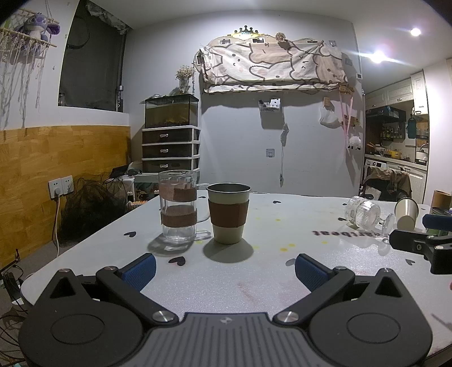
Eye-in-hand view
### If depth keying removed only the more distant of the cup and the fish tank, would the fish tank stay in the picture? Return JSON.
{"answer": "no"}

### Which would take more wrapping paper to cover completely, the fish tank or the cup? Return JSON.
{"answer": "the fish tank"}

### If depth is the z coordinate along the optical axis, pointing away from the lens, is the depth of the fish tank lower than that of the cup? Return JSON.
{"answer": "no"}

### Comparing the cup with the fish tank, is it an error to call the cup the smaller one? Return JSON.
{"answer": "no"}

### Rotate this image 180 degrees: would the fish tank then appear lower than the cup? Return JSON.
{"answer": "yes"}

